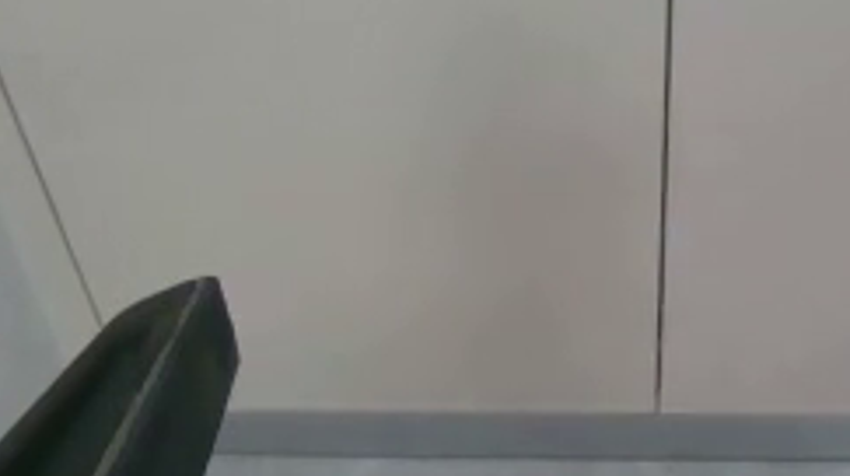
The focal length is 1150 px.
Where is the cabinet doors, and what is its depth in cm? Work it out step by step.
Location: (334, 68)
Edge pixels: (1, 64), (662, 64)
Span in the image = 662 - 1 = 661 px
Actual span ~ 39.0 cm
Distance from the camera = focal length * actual span / span in the image = 1150 * 39.0 / 661 = 67.9 cm
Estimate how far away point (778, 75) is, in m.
0.668
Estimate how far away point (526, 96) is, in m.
0.683
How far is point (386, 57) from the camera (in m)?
0.665
